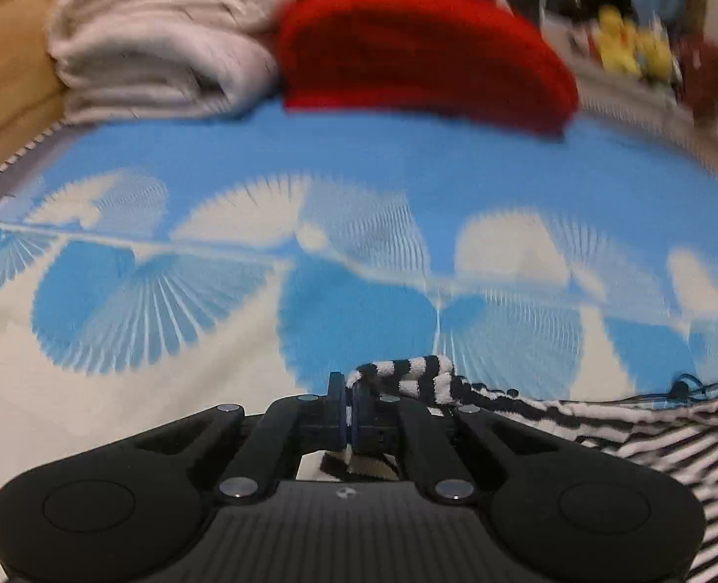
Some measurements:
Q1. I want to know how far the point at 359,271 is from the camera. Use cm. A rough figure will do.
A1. 32 cm

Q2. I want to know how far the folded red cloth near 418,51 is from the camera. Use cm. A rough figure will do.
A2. 50 cm

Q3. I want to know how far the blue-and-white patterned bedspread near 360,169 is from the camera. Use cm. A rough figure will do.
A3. 46 cm

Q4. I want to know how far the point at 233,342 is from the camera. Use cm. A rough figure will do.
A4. 26 cm

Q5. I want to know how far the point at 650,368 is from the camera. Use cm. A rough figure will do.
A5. 26 cm

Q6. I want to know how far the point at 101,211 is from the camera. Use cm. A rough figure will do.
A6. 38 cm

